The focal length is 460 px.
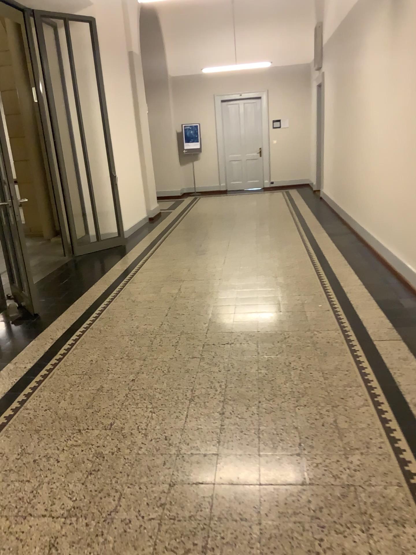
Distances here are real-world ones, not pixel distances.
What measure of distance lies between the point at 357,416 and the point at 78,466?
4.71 feet

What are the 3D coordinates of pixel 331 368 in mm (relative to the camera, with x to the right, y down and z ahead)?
(793, 619, 2934)

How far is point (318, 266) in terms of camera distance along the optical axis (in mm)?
4977

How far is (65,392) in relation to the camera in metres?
2.88

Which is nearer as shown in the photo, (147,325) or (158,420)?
(158,420)

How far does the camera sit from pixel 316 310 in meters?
3.89

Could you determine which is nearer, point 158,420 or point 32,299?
point 158,420

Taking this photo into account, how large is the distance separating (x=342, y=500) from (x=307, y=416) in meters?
0.59

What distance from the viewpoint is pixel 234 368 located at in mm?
3037

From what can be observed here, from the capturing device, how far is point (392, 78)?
447 cm

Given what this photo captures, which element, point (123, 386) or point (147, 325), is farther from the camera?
point (147, 325)

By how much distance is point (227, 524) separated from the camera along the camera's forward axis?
1.83 m

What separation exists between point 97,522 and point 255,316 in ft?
7.34

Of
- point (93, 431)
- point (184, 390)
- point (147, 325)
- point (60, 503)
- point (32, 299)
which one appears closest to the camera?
point (60, 503)

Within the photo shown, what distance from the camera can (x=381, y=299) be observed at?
3.99 m

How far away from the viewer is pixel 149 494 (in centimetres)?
201

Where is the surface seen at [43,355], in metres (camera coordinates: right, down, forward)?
(-1.21, 0.62, 3.40)

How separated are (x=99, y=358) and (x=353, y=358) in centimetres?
177

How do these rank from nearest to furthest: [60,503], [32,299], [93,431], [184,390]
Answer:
[60,503] → [93,431] → [184,390] → [32,299]

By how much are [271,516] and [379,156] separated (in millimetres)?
4141

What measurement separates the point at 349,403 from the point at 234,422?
0.65 metres

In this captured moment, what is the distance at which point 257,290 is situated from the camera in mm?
4426

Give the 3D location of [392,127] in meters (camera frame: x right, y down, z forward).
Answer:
(1.83, -1.41, 4.54)
